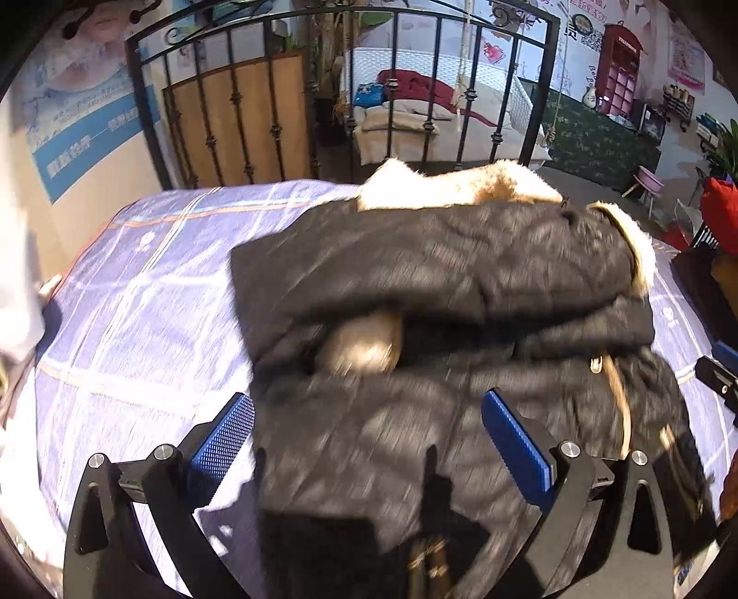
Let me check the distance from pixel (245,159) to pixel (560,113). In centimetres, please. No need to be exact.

224

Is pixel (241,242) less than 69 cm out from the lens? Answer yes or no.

Yes.

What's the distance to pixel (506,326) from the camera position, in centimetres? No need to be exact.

17

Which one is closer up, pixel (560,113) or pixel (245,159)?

pixel (245,159)

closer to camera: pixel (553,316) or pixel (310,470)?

pixel (310,470)

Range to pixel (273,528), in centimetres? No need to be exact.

12

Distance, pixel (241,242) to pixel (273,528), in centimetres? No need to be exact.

33

